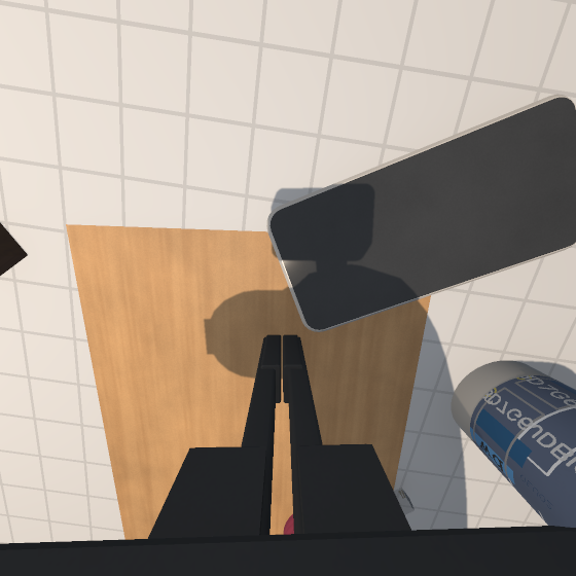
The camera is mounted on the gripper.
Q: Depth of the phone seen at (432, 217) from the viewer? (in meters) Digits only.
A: 0.101
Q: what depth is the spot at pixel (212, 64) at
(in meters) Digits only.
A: 0.098
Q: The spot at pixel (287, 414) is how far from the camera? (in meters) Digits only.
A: 0.137
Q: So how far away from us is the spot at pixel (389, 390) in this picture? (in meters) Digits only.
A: 0.131
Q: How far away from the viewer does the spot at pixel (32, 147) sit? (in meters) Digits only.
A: 0.107
